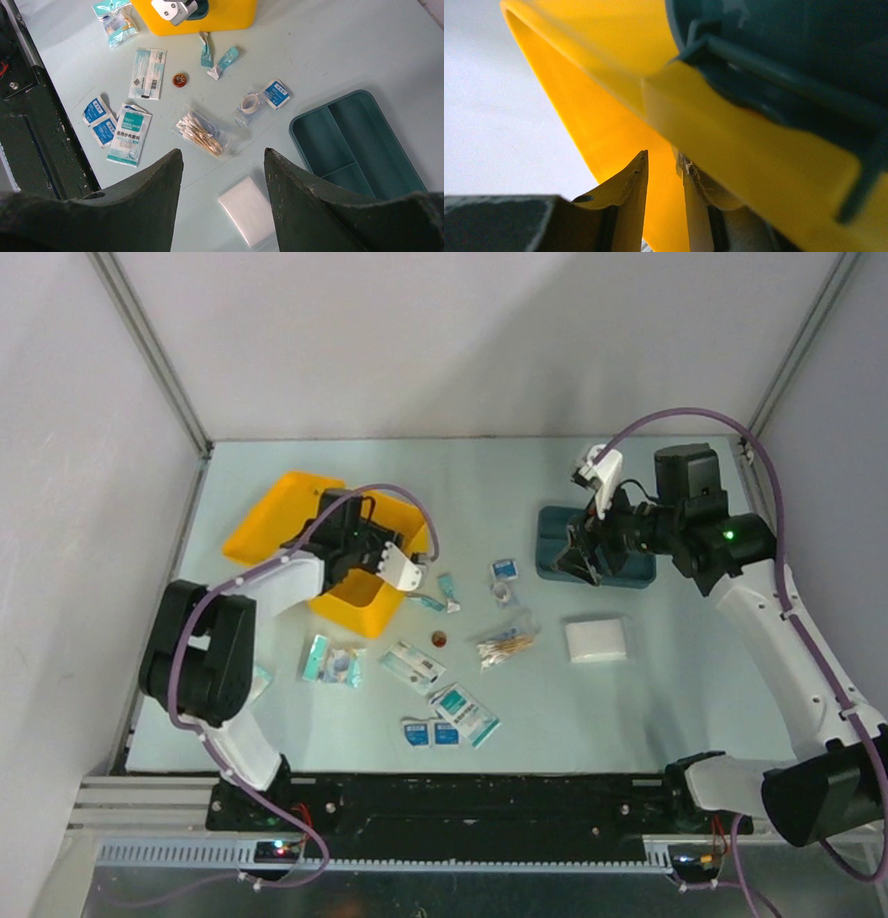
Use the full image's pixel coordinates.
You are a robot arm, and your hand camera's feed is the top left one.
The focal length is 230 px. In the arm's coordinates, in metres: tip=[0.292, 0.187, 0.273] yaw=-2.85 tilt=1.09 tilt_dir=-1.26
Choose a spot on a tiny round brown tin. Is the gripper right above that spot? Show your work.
Tiny round brown tin: at (179, 80)
Where the gripper would land: (228, 165)
Error right in the image ≈ -0.092 m
Error up in the image ≈ 0.159 m
Image right, in the arm's axes = (cos(yaw), sin(yaw)) = (cos(-2.85), sin(-2.85)) = (-0.958, -0.287)
Image up, in the arm's axes = (-sin(yaw), cos(yaw)) = (0.287, -0.958)
Move = error right * image right + error up * image up = -0.092 * (-0.958, -0.287) + 0.159 * (0.287, -0.958) = (0.134, -0.126) m
Target = tip + move = (0.292, 0.187) + (0.134, -0.126) = (0.426, 0.061) m
Distance to move = sqrt(0.134^2 + (-0.126)^2) = 0.184 m
Lined up (within 0.02 m)? 0.184 >= 0.02, so no
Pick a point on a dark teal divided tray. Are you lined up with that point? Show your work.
Dark teal divided tray: at (367, 131)
Where the gripper would land: (228, 165)
Error right in the image ≈ 0.245 m
Error up in the image ≈ 0.058 m
Image right, in the arm's axes = (cos(yaw), sin(yaw)) = (cos(-2.85), sin(-2.85)) = (-0.958, -0.287)
Image up, in the arm's axes = (-sin(yaw), cos(yaw)) = (0.287, -0.958)
Move = error right * image right + error up * image up = 0.245 * (-0.958, -0.287) + 0.058 * (0.287, -0.958) = (-0.218, -0.126) m
Target = tip + move = (0.292, 0.187) + (-0.218, -0.126) = (0.074, 0.061) m
Distance to move = sqrt((-0.218)^2 + (-0.126)^2) = 0.252 m
Lined up (within 0.02 m)? 0.252 >= 0.02, so no
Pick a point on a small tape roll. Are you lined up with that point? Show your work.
Small tape roll: at (249, 103)
Where the gripper would land: (228, 165)
Error right in the image ≈ 0.040 m
Error up in the image ≈ 0.113 m
Image right, in the arm's axes = (cos(yaw), sin(yaw)) = (cos(-2.85), sin(-2.85)) = (-0.958, -0.287)
Image up, in the arm's axes = (-sin(yaw), cos(yaw)) = (0.287, -0.958)
Move = error right * image right + error up * image up = 0.040 * (-0.958, -0.287) + 0.113 * (0.287, -0.958) = (-0.006, -0.120) m
Target = tip + move = (0.292, 0.187) + (-0.006, -0.120) = (0.286, 0.067) m
Distance to move = sqrt((-0.006)^2 + (-0.120)^2) = 0.120 m
Lined up (within 0.02 m)? 0.120 >= 0.02, so no
